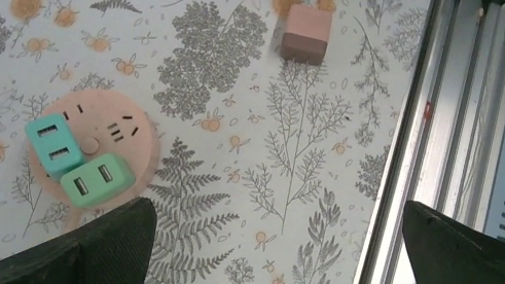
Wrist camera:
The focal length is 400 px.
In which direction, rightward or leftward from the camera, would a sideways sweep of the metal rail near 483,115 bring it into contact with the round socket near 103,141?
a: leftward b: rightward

a: leftward

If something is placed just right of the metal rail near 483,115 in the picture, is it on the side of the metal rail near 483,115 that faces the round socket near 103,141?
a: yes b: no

b: no

